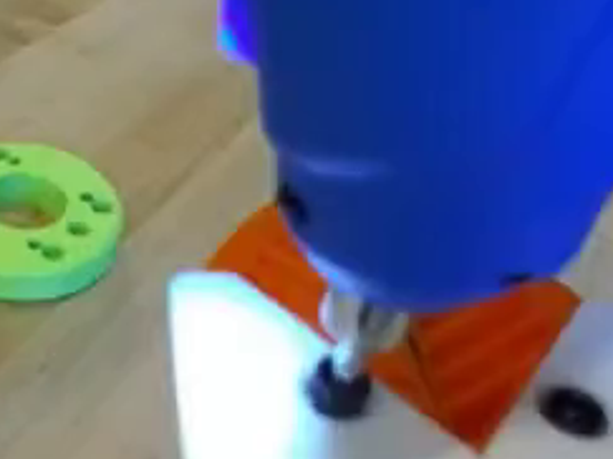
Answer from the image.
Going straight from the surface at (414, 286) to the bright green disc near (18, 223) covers 30.2 cm.
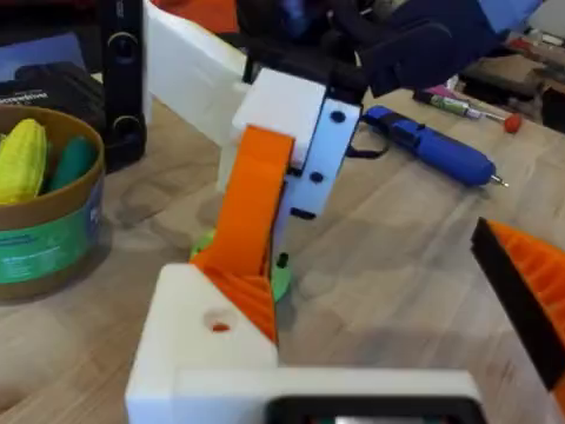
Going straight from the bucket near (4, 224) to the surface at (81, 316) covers 9.3 cm.
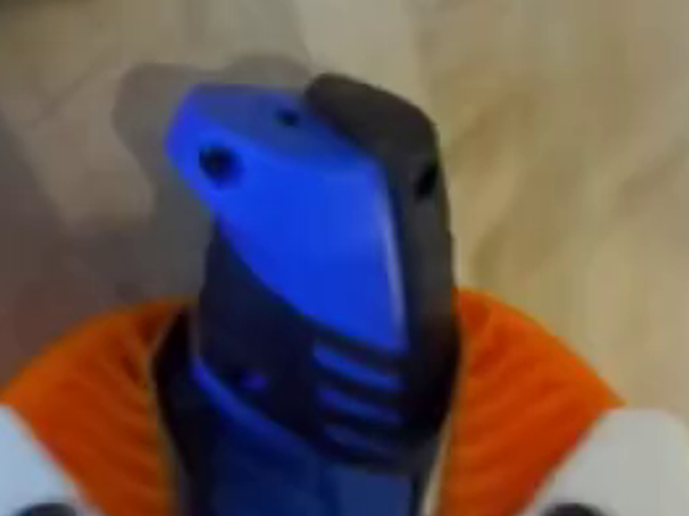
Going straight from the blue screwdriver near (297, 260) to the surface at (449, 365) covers 3.3 cm.
